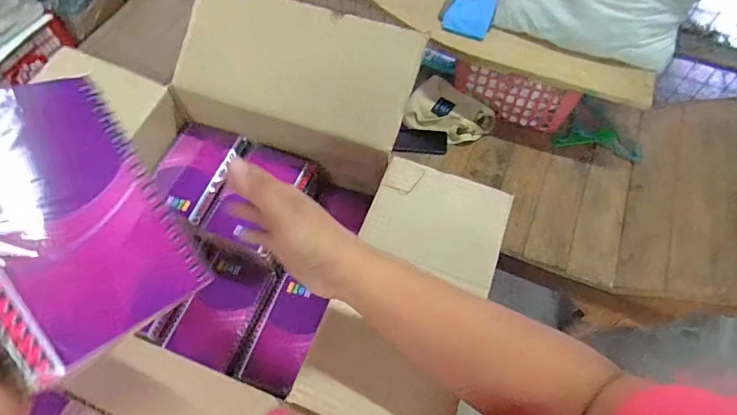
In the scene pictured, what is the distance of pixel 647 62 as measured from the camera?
40.99 inches

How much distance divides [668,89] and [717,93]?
148 mm

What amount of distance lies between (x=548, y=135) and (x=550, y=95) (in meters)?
0.15

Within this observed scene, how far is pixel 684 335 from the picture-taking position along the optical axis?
1325mm

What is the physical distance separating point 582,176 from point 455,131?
0.36 meters

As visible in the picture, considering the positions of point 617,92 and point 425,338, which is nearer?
point 425,338

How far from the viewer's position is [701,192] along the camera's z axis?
1031mm

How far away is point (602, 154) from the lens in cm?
123.0

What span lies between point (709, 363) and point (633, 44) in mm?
963

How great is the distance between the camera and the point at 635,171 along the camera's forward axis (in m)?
1.19

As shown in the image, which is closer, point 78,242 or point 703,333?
point 78,242

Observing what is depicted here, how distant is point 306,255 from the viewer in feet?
1.14

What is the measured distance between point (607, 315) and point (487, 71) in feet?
2.30

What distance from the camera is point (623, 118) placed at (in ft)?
4.14

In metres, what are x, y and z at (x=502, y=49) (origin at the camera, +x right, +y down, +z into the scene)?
(0.340, -0.400, 1.144)

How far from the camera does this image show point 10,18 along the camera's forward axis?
1.20 meters

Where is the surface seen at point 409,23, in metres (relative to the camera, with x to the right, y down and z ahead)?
(0.108, -0.485, 1.196)

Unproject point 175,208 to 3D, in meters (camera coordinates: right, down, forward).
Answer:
(-0.236, 0.001, 0.563)

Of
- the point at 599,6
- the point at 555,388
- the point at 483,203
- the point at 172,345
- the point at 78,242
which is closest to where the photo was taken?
the point at 78,242

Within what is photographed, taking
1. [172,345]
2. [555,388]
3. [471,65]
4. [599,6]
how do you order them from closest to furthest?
[555,388]
[172,345]
[599,6]
[471,65]

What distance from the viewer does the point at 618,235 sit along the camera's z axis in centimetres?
111.7

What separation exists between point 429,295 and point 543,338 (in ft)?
0.30

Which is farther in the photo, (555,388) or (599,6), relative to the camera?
(599,6)
